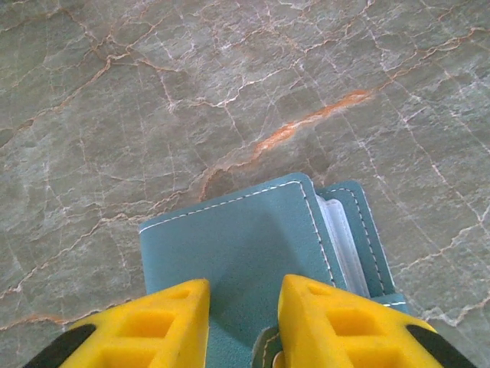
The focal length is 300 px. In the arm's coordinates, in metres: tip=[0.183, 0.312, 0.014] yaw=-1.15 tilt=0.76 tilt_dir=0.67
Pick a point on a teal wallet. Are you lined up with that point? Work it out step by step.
Teal wallet: at (245, 237)
Spot straight below the gripper: (249, 294)
Gap right in the image ≈ -0.001 m
Gap up in the image ≈ 0.017 m
Image right, in the arm's axes = (cos(yaw), sin(yaw)) = (cos(-1.15), sin(-1.15)) = (0.408, -0.913)
Image up, in the arm's axes = (-sin(yaw), cos(yaw)) = (0.913, 0.408)
Move = gap right × image right + gap up × image up = -0.001 × (0.408, -0.913) + 0.017 × (0.913, 0.408) = (0.015, 0.008) m
Target = tip + move = (0.183, 0.312) + (0.015, 0.008) = (0.198, 0.320) m
Distance to move = √(0.015² + 0.008²) = 0.017 m
Lined up (within 0.02 m)? 0.017 < 0.02, so yes
